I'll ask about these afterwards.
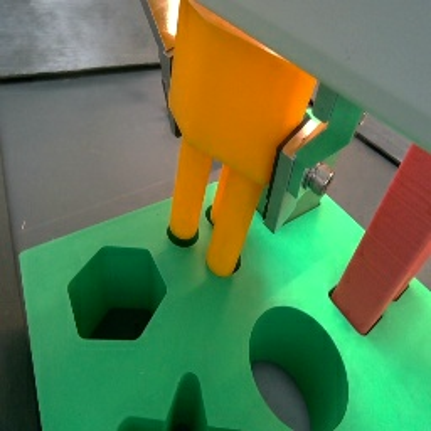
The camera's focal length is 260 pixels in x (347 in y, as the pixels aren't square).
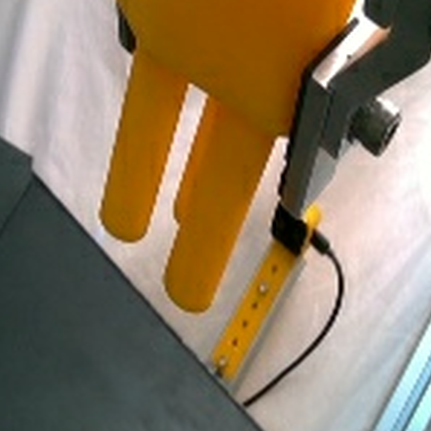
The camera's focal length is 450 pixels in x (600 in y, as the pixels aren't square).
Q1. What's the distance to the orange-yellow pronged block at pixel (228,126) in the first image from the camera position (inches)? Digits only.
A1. 4

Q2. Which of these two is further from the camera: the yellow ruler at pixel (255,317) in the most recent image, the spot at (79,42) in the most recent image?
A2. spot at (79,42) in the most recent image

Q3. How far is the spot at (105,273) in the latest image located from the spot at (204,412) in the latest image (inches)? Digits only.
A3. 7

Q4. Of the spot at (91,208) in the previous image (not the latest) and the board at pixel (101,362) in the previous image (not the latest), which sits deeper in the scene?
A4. spot at (91,208) in the previous image (not the latest)

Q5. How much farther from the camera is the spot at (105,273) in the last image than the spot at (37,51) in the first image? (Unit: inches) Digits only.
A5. 5

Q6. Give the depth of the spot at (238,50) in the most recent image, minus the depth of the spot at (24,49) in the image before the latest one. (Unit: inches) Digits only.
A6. -11

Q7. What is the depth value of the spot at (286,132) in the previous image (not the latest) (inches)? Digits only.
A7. 4

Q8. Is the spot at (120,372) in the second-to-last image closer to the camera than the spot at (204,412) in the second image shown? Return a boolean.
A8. True

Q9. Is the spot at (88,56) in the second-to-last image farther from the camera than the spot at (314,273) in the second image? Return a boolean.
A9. False

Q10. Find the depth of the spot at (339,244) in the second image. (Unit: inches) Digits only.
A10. 22

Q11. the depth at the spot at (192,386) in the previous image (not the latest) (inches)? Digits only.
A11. 5

